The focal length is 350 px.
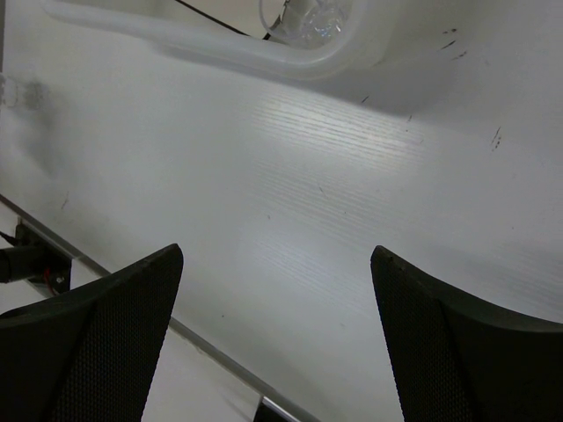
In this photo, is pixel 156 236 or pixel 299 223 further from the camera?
pixel 156 236

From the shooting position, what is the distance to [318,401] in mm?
378

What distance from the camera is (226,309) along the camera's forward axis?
435 mm

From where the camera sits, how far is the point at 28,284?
687 mm

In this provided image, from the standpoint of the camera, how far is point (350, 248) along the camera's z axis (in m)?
0.34

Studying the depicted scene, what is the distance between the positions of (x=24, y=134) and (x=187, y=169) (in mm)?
439

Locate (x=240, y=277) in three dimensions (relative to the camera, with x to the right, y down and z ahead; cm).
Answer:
(-5.9, 8.3, 41.8)

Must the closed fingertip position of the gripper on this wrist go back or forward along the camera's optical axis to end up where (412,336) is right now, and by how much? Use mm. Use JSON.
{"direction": "back", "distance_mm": 51}

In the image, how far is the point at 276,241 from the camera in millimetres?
388

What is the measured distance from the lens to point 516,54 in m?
0.26

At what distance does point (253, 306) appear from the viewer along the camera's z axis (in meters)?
0.41

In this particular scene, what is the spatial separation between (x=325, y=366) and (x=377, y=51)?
0.32m

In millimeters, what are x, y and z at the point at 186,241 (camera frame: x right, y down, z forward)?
(-136, 44, 459)

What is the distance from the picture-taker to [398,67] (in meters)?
0.31

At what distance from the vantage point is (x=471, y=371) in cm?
6.6

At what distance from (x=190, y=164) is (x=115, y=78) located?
0.20 m

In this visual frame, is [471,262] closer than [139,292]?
No

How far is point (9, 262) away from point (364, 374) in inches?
23.28

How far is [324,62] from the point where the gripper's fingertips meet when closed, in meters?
0.13

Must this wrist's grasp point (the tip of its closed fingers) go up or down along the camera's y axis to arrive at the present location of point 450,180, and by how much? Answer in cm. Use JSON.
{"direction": "up", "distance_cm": 4.3}

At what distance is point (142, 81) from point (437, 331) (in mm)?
506

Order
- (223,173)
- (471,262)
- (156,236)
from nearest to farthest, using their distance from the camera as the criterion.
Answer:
(471,262)
(223,173)
(156,236)

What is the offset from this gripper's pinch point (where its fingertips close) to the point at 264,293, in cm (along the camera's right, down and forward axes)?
(-2.3, 8.0, 25.3)

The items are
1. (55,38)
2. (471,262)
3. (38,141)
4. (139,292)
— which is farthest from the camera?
(38,141)

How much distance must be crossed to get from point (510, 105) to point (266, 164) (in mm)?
234

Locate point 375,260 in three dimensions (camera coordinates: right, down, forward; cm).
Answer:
(3.5, 2.1, 14.0)

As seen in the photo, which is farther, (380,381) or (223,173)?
(223,173)
